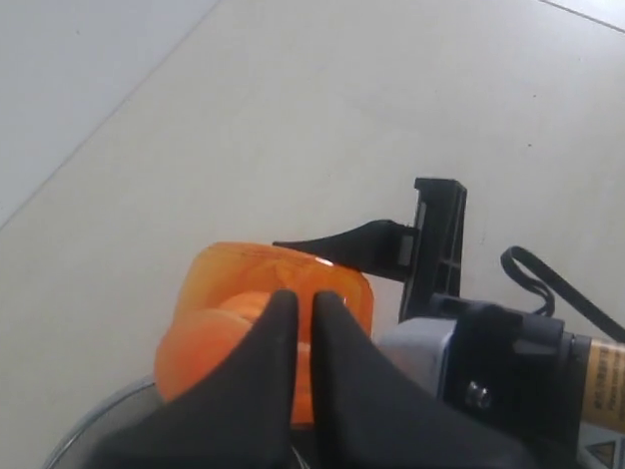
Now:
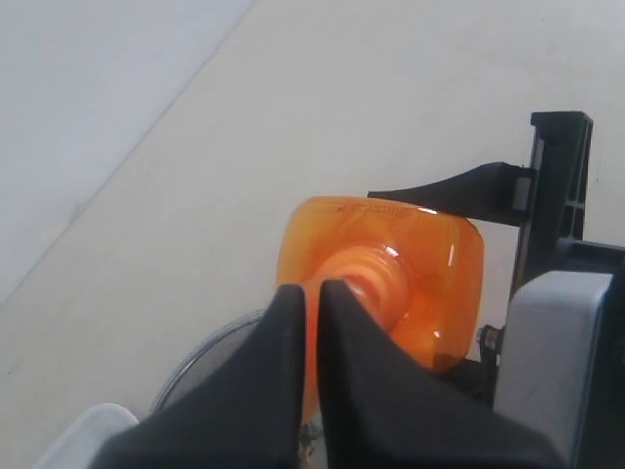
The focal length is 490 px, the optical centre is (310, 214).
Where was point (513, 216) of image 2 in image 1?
[399, 271]
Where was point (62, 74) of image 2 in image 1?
out of view
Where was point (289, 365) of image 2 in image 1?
on the gripper
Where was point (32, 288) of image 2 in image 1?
out of view
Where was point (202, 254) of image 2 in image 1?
[114, 307]
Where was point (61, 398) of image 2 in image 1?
out of view
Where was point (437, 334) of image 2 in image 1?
hidden
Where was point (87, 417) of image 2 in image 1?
out of view
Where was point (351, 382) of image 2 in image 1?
on the gripper
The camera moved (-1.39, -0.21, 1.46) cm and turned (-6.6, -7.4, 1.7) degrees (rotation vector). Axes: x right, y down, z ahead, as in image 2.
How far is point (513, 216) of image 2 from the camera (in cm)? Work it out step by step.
Same point in image 1: (399, 271)
Lens distortion: small
Corrected for the turn = (399, 271) rotated by (6.6, 7.4, -1.7) degrees = (466, 211)
Disparity in x = 466 - 513 = -47 px
Pixels from centre = 466 - 310 = 156 px
Depth = (focal length * move right - pixels from centre * move ahead) / disparity = (490 * (-1.39) - 156 * 1.46) / (-47) = (-681.1 - 227.76) / (-47) = -908.86 / (-47) = 19.3 cm
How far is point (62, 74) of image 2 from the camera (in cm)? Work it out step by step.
Same point in image 1: out of view, so can't triangulate
Depth ~ 38.6 cm
